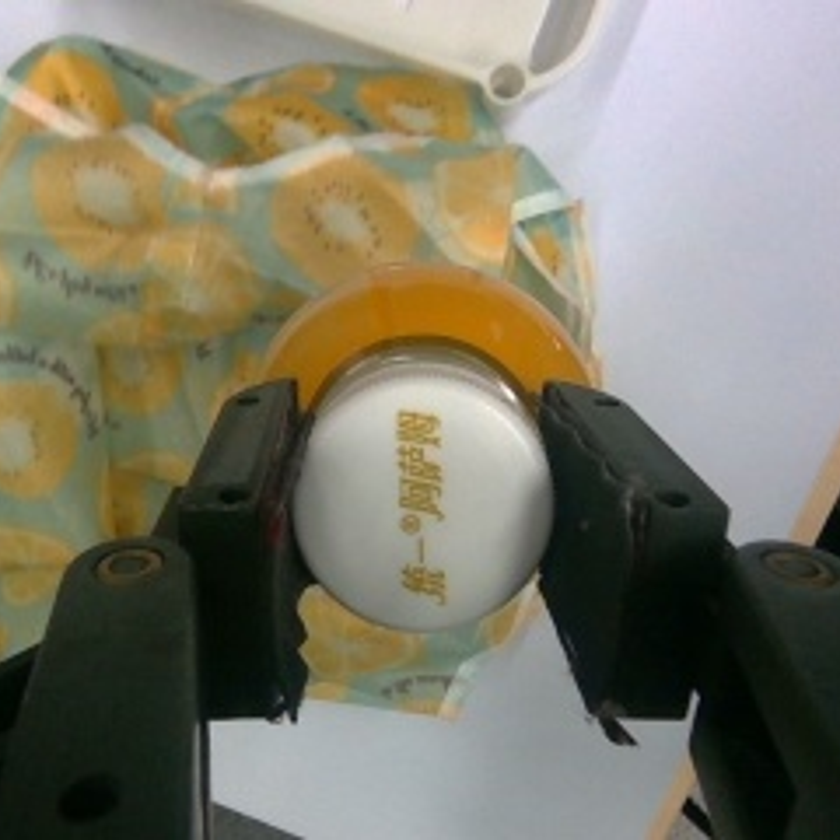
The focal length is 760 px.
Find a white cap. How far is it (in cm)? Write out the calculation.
Position in the image: (425, 481)
Edges: (423, 351), (423, 628)
Size in pixels = 628 - 351 = 277 px
Physical size: about 3.4 cm
Distance = focal length * physical size / size in pixels = 760 * 3.4 / 277 = 9.3 cm
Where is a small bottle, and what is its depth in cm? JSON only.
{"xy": [428, 323], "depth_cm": 11.7}
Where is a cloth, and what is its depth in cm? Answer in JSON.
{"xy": [131, 204], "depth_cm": 23.9}
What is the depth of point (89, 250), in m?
0.24
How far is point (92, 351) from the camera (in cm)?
28.3
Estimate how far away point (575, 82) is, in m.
0.30
